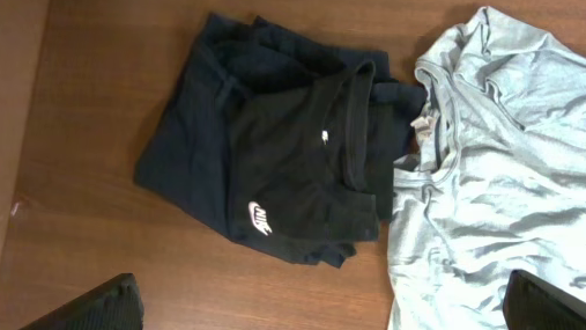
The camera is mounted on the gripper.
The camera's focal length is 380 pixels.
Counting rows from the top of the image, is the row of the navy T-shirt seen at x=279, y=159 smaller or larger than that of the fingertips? Smaller.
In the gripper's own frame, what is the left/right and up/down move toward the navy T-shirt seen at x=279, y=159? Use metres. Left: 0.050 metres, down: 0.103 metres.
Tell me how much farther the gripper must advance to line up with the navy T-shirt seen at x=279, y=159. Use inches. 11.3 inches.
